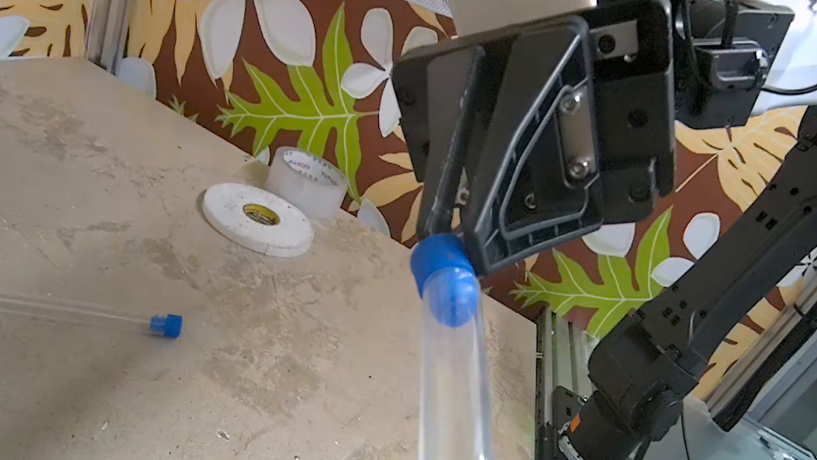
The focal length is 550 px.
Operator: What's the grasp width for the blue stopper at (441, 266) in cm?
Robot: I'd estimate 1.5 centimeters.
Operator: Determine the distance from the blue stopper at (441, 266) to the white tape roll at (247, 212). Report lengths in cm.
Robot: Roughly 53.4 centimeters in a straight line.
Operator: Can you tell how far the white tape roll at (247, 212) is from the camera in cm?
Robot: 61.1 centimeters, roughly.
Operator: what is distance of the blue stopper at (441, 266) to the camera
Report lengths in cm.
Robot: The camera is 13.8 centimeters from the blue stopper at (441, 266).
